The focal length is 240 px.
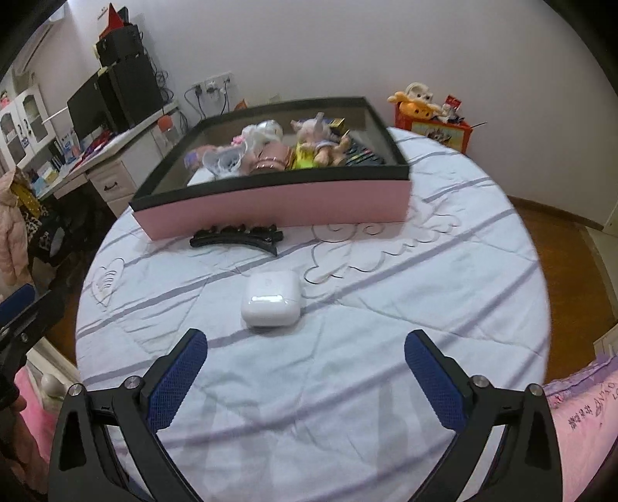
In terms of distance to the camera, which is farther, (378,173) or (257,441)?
(378,173)

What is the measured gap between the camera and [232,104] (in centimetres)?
98.2

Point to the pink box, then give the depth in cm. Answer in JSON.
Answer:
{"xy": [277, 206], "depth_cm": 20.0}

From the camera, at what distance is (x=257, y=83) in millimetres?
889

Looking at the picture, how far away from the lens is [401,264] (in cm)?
17.7

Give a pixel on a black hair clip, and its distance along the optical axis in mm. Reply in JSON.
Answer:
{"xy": [235, 236], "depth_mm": 211}

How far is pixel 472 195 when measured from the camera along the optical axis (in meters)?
0.216

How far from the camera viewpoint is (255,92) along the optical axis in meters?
0.928

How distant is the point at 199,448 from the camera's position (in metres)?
0.109

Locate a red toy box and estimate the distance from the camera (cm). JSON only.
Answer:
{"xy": [433, 123], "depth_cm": 73.5}

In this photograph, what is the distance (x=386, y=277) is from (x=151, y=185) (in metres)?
0.274

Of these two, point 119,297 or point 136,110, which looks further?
point 136,110

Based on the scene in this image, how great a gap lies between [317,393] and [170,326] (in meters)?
0.126

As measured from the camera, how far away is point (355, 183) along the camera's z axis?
178 mm

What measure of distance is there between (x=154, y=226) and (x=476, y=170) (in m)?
0.409

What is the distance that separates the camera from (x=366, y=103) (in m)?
0.289

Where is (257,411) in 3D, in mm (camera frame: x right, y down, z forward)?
(-29, 90, 125)

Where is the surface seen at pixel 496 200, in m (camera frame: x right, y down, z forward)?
(0.230, -0.077, 0.208)

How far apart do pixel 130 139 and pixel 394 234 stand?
1.102 metres

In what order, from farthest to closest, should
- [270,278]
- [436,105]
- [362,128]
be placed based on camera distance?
[436,105], [362,128], [270,278]
